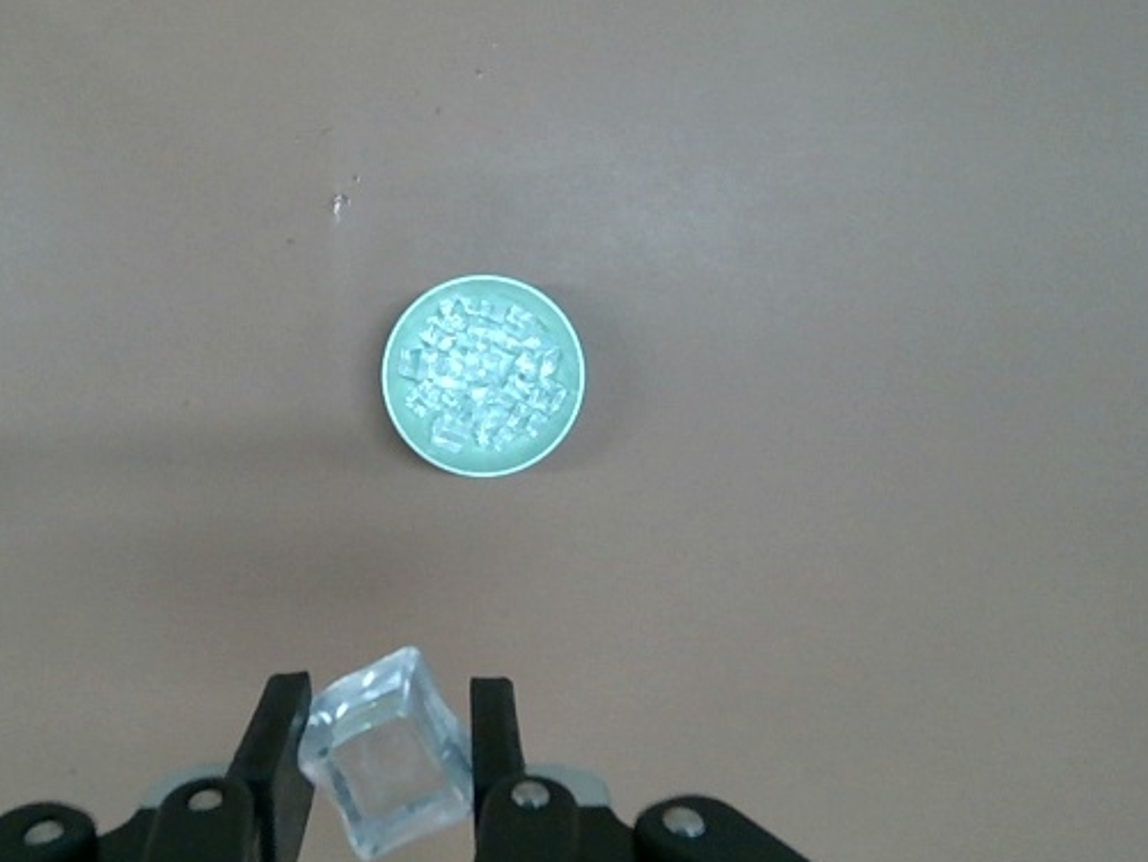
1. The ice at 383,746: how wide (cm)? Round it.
It measures about 3 centimeters.
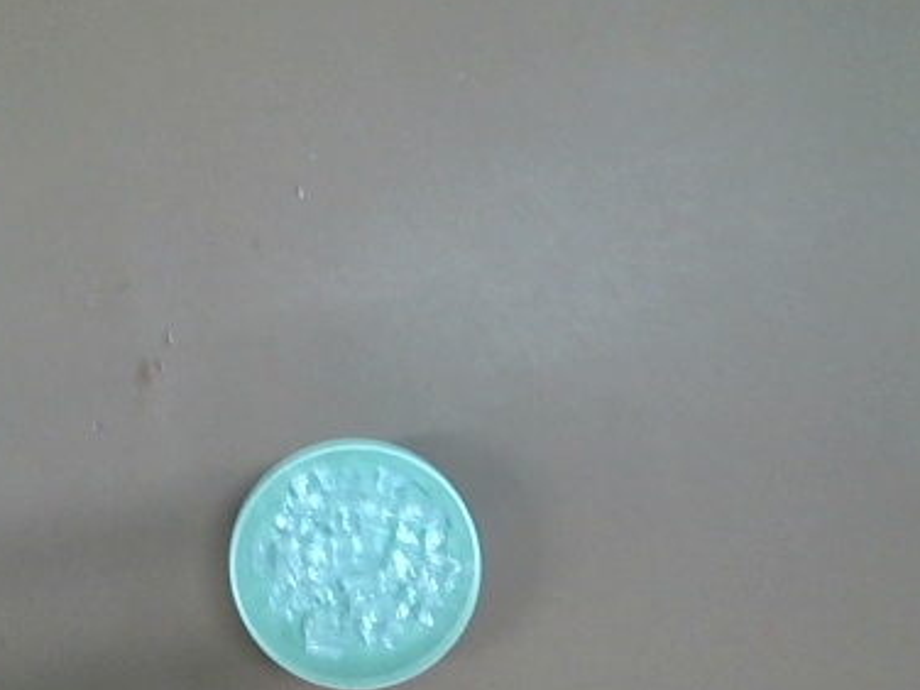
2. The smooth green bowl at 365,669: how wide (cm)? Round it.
It measures about 14 centimeters.
